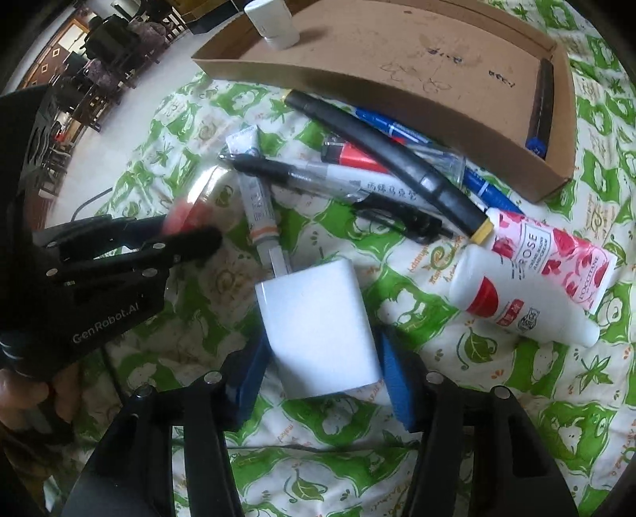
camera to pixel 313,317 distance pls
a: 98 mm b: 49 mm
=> a
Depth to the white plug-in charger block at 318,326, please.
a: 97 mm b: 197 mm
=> a
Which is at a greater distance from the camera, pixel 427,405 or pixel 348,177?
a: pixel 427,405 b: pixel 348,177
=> b
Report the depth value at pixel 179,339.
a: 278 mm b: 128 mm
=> b
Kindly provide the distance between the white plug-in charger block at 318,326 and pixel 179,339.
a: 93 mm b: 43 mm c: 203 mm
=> a
